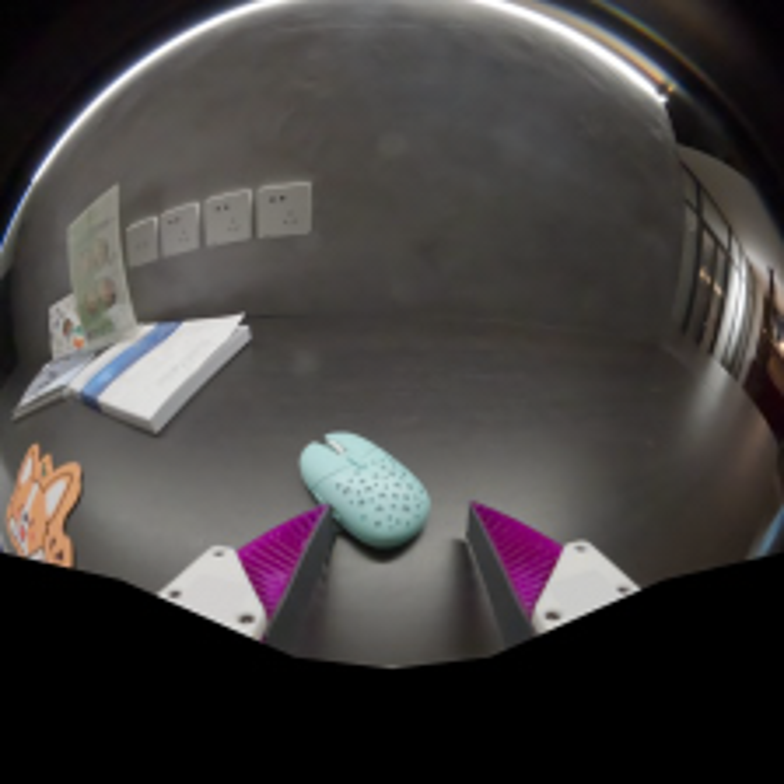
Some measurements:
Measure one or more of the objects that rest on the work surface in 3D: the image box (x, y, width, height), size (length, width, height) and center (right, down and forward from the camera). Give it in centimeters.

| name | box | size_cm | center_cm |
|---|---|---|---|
| mint green computer mouse | [301, 434, 129, 116] | [9.4, 5.0, 3.9] | [-2.1, 6.7, 19.6] |

